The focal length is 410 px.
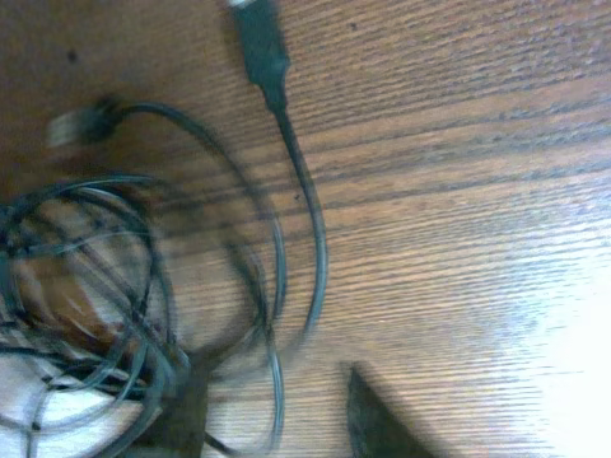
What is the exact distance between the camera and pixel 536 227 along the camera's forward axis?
0.142 m

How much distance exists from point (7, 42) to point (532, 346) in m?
0.236

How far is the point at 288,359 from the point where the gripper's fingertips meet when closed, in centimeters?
7.9

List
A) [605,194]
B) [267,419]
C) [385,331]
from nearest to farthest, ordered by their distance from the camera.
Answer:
1. [605,194]
2. [385,331]
3. [267,419]

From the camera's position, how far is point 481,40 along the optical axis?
0.432 ft

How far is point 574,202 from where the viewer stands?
0.138m

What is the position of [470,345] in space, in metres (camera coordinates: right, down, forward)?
(0.061, 0.043, 0.156)

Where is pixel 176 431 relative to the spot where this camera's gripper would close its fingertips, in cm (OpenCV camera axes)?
(-1.6, -0.1, -2.8)

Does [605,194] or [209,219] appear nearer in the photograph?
[605,194]

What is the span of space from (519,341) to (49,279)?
19.8 cm

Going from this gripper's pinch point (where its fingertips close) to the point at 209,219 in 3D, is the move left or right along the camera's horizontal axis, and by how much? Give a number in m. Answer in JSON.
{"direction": "left", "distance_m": 0.033}

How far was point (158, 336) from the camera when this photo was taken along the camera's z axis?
0.178m

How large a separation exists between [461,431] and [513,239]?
79 millimetres

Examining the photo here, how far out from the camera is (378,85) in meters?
0.140

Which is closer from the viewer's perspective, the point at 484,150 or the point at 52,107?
the point at 484,150

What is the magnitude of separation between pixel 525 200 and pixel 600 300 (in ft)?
0.140

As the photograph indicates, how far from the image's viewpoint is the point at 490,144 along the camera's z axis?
0.138 metres

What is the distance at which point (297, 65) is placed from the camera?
0.144m

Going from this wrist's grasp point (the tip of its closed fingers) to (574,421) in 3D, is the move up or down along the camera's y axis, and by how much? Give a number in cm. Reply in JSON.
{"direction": "down", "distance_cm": 3.6}

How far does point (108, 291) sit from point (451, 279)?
0.142 metres

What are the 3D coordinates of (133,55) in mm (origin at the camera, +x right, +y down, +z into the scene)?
(-66, -66, 153)

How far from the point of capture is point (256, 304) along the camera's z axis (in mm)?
168

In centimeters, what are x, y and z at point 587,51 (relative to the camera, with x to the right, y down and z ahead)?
(8.4, -5.3, 12.7)

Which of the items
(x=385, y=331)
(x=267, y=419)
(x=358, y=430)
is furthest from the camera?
(x=267, y=419)

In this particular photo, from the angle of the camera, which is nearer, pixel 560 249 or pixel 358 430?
pixel 358 430

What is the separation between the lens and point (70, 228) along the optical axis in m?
0.173

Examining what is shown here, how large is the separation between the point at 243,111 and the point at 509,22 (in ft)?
0.296
